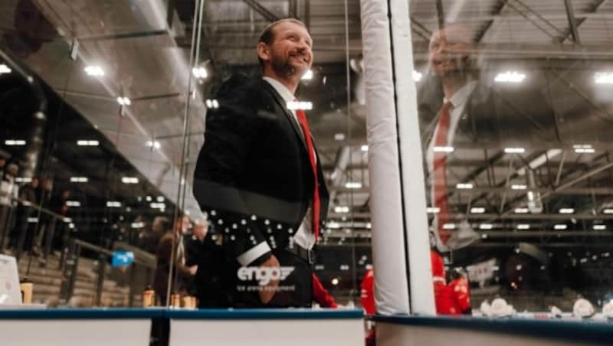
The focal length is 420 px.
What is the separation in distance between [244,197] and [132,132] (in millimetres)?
3202

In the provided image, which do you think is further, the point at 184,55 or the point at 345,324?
the point at 184,55

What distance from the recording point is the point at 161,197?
18.1 ft

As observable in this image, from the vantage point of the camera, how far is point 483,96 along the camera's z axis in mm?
7621

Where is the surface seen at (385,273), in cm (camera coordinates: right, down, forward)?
(31, 39, 165)

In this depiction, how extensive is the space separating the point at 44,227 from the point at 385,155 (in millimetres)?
5749

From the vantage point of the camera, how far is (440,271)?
2.26 metres

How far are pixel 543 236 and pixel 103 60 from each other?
13865mm

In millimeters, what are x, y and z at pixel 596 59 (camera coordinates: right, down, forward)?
(3776, -1481, 5523)

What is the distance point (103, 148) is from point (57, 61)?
194 centimetres

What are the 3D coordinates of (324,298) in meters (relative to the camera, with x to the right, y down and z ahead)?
(0.07, 0.50, 1.70)

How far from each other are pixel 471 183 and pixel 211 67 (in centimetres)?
753

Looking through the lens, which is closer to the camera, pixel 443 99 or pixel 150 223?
pixel 443 99

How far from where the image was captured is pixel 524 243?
13.6 m

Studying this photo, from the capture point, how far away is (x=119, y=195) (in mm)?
6723

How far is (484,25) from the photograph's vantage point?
16.5 feet

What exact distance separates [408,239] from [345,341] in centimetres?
53

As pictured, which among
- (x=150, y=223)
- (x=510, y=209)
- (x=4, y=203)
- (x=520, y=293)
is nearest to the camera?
(x=4, y=203)

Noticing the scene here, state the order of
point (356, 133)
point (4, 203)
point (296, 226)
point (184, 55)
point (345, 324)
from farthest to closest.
1. point (4, 203)
2. point (184, 55)
3. point (356, 133)
4. point (296, 226)
5. point (345, 324)

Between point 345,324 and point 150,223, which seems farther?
point 150,223

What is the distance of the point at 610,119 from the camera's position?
22.1ft

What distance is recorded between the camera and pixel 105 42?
145 inches

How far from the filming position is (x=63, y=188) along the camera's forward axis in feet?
21.2
